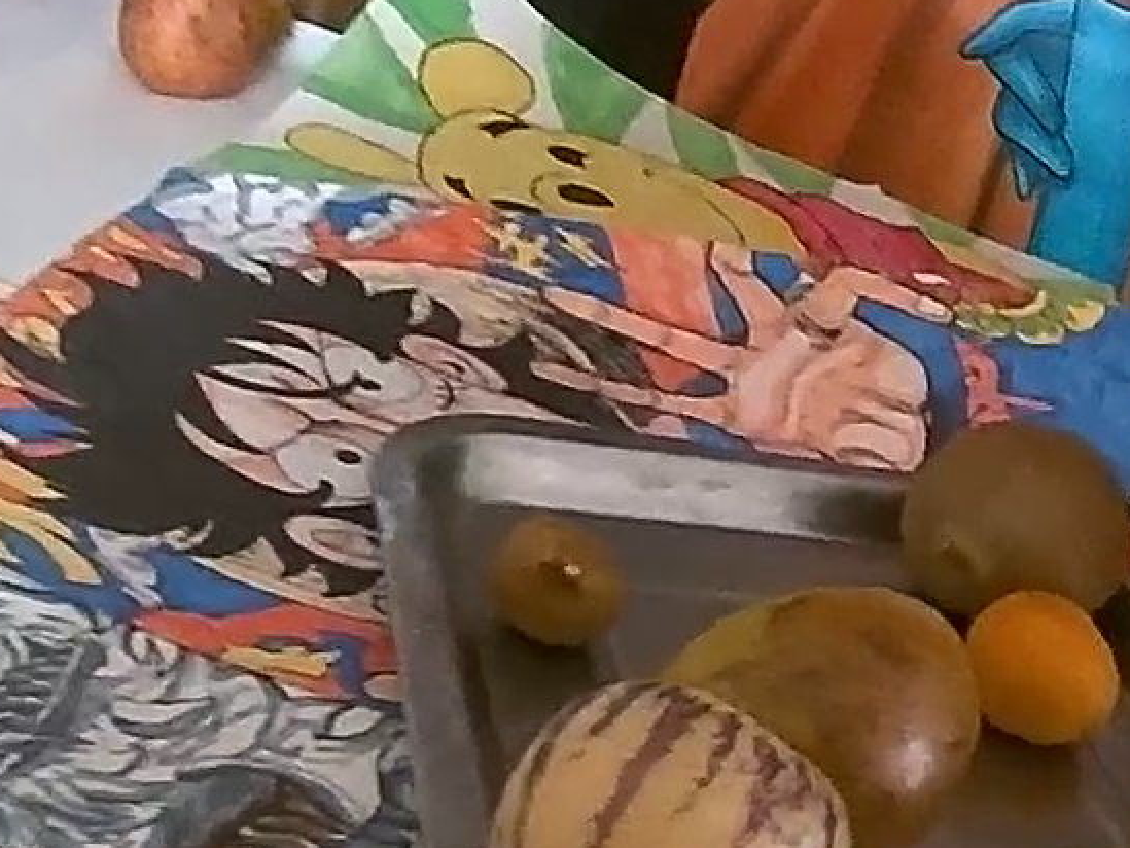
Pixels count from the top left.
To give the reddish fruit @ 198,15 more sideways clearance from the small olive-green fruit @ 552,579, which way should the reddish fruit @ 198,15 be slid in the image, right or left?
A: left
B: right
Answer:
A: left
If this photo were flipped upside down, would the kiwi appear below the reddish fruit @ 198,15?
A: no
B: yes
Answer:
A: no
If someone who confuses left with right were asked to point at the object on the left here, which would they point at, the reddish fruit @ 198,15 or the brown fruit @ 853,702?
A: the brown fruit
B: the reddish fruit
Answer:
A: the brown fruit
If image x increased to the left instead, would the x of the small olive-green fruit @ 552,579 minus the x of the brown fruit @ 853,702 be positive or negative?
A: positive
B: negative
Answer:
A: positive
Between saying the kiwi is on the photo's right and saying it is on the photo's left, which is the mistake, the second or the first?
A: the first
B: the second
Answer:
B: the second
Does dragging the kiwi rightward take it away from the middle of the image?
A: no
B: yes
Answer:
B: yes
